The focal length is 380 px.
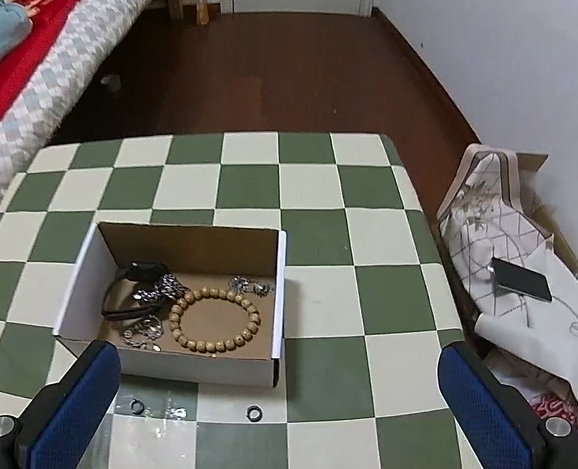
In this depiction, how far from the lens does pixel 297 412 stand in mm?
302

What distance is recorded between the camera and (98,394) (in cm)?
8.9

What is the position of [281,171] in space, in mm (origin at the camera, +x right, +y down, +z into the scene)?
(-10, -81, 490)

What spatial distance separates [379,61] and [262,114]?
76.8cm

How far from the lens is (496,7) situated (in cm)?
94.6

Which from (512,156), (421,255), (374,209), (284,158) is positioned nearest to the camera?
(421,255)

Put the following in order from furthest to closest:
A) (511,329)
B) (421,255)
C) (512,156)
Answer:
(512,156), (511,329), (421,255)

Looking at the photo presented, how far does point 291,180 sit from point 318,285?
0.503ft

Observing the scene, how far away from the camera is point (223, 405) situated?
303 mm

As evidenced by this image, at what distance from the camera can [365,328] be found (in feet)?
1.168

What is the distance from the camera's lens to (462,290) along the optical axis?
772mm

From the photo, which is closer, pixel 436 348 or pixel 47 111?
pixel 436 348

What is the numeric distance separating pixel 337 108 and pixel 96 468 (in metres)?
1.379

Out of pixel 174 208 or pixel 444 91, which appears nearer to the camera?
pixel 174 208

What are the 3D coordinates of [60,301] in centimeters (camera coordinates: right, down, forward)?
(-24.1, 7.2, 35.2)

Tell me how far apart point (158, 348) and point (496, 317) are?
61.0 centimetres

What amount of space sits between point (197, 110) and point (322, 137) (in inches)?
37.61

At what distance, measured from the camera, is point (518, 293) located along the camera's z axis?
663 mm

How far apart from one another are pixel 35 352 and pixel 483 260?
2.522 ft

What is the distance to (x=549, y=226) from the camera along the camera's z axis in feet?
2.659

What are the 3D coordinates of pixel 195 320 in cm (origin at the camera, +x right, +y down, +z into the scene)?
(-8.9, 8.1, 35.1)

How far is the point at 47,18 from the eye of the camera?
80.5 centimetres
